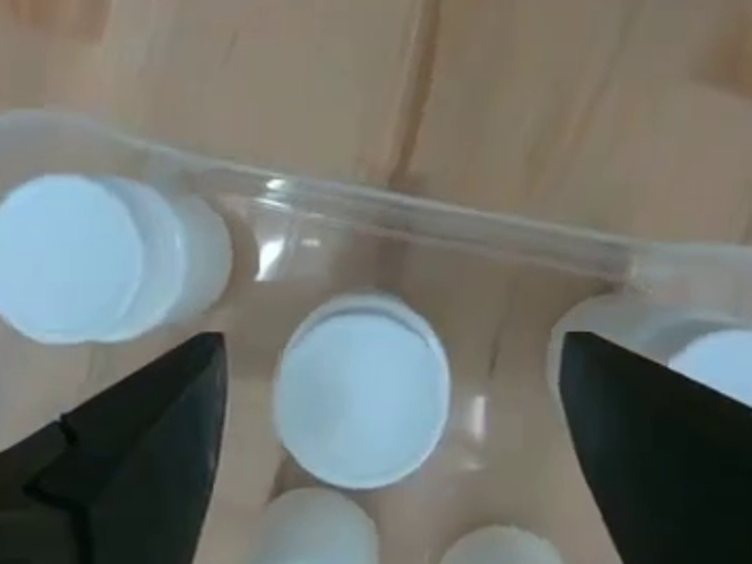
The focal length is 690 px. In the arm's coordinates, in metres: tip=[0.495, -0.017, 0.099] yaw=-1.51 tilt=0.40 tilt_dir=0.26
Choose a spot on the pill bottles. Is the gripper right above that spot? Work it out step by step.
Pill bottles: at (360, 393)
Spot straight below the gripper: (406, 350)
Error right in the image: about -0.010 m
Error up in the image: about -0.009 m
Image right, in the arm's axes = (cos(yaw), sin(yaw)) = (cos(-1.51), sin(-1.51)) = (0.061, -0.998)
Image up, in the arm's axes = (-sin(yaw), cos(yaw)) = (0.998, 0.061)
Move = error right * image right + error up * image up = -0.010 * (0.061, -0.998) + (-0.009) * (0.998, 0.061) = (-0.010, 0.009) m
Goal = tip + move = (0.495, -0.017) + (-0.010, 0.009) = (0.485, -0.008) m
Distance to move = sqrt((-0.010)^2 + 0.009^2) = 0.013 m
Lined up (within 0.02 m)? 0.013 < 0.02, so yes
